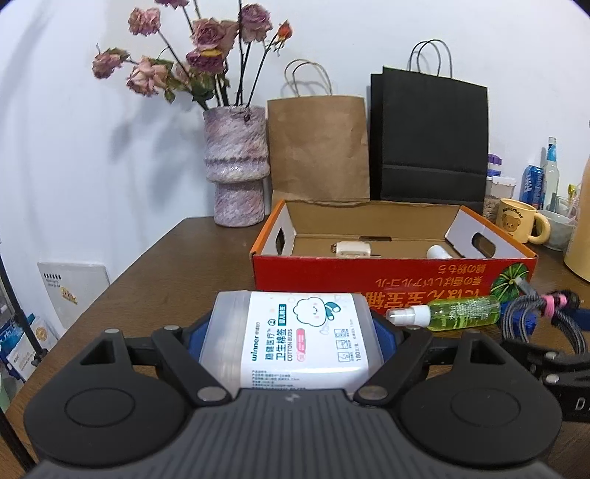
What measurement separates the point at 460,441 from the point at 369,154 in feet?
1.961

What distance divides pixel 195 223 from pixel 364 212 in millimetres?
367

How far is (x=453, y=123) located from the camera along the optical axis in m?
0.451

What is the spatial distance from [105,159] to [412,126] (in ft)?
2.520

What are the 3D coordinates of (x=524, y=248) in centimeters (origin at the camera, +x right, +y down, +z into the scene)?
(28.7, 0.3, 25.3)

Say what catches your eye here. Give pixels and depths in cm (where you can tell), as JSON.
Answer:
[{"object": "red cardboard box", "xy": [391, 273], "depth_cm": 24.8}, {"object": "clear cotton-bud box", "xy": [295, 339]}, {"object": "black paper bag", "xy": [428, 140], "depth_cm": 47.0}, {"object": "brown paper bag", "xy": [317, 147], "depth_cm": 53.2}, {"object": "white bottle", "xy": [439, 252]}, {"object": "white charger", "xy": [350, 251]}]

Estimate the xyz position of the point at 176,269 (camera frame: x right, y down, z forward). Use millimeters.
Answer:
(-174, 35, 385)

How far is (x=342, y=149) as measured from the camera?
1.728 ft

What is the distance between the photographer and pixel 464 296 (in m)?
0.254

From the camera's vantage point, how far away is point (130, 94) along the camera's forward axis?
54.4cm

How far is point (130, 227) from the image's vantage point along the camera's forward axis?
2.248 ft

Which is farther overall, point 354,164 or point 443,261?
point 354,164

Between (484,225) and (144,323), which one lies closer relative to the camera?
(144,323)

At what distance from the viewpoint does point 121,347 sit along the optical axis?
2.87 inches

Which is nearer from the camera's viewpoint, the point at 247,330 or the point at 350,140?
the point at 247,330

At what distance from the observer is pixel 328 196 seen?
0.554 meters

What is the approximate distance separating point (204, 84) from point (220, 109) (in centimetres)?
6.9

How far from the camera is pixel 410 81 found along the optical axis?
0.432 metres
